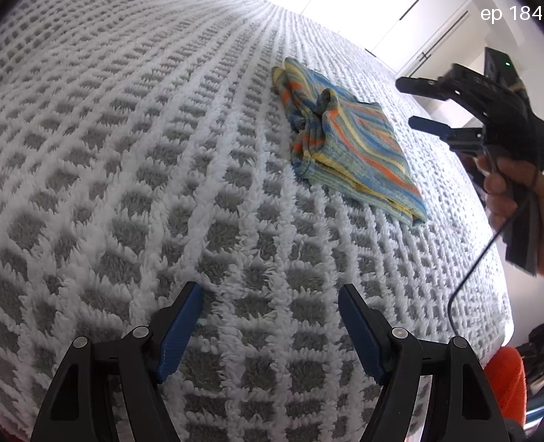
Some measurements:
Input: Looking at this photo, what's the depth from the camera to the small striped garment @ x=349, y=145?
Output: ~0.198m
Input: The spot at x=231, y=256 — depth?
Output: ~0.123m
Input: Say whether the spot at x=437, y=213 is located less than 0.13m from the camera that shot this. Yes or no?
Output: no
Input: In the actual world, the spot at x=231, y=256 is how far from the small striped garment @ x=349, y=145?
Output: ~0.153m
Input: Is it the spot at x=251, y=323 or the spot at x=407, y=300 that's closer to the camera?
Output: the spot at x=251, y=323
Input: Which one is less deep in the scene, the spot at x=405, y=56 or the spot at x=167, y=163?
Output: the spot at x=167, y=163
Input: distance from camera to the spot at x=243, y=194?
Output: ~0.150m
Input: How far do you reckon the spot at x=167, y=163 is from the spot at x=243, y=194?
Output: ~0.056m
